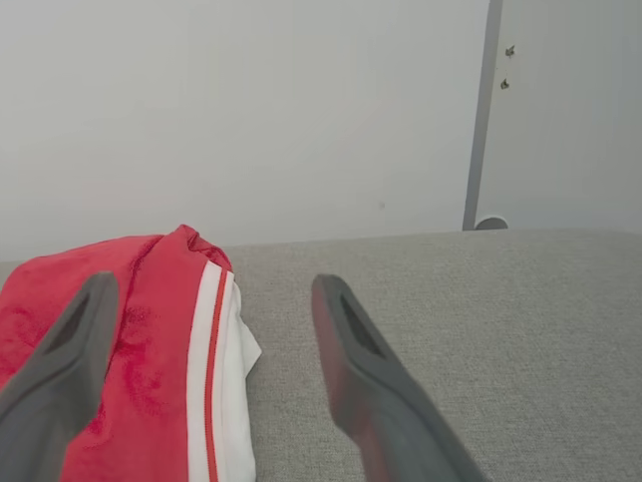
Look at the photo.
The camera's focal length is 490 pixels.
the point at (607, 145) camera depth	658 mm
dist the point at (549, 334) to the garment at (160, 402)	252 mm
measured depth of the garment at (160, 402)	232 mm
